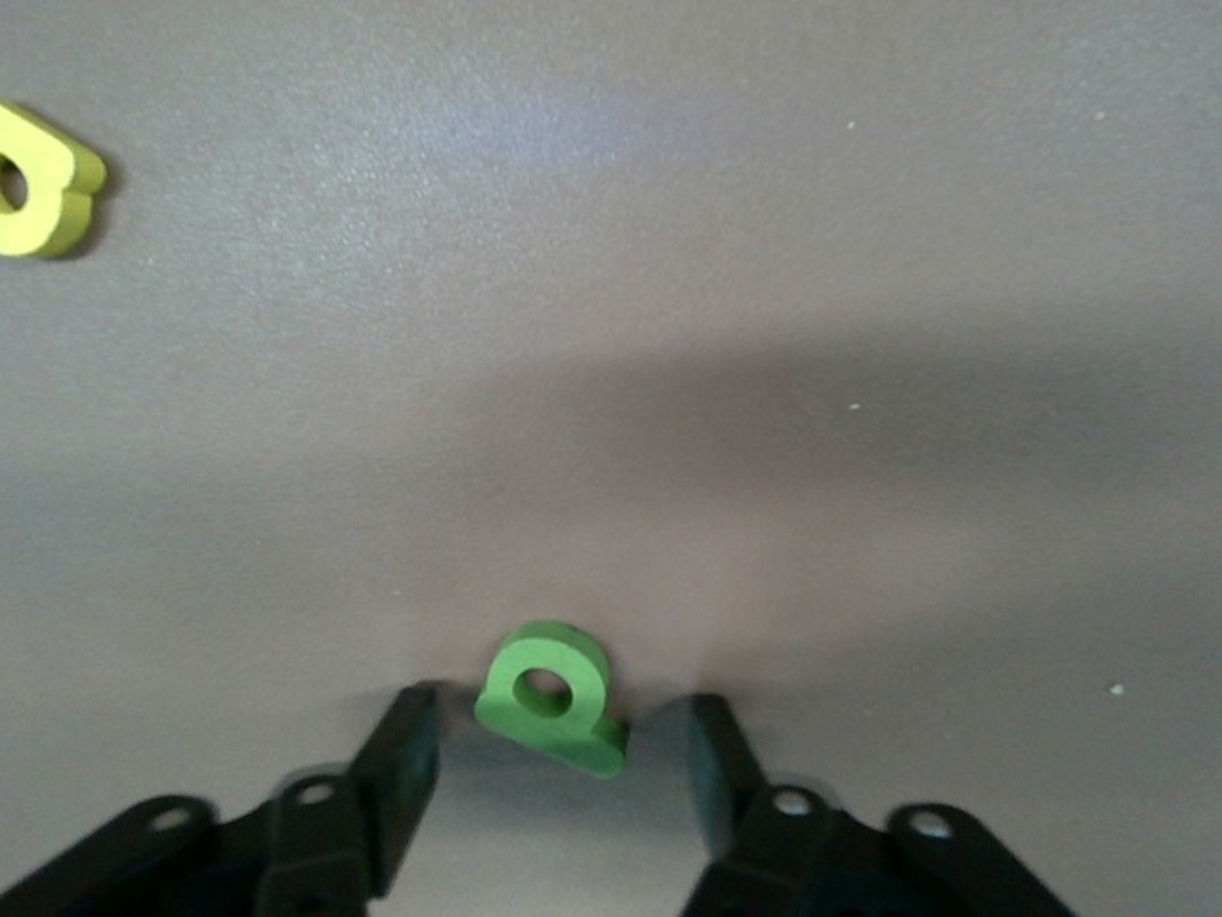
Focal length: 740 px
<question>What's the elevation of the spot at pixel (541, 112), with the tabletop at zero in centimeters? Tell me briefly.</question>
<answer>Its height is 0.0 cm.</answer>
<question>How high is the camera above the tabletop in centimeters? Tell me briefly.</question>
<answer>It's 13.8 cm up.</answer>
